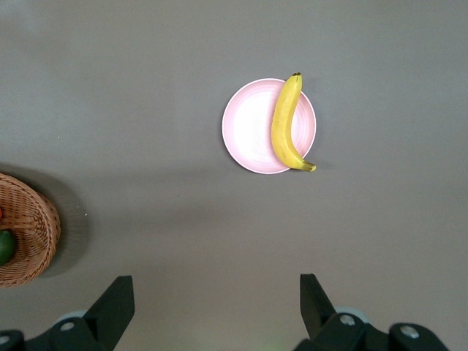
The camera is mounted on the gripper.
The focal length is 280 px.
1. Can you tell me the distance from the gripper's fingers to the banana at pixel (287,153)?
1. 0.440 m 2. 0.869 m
1
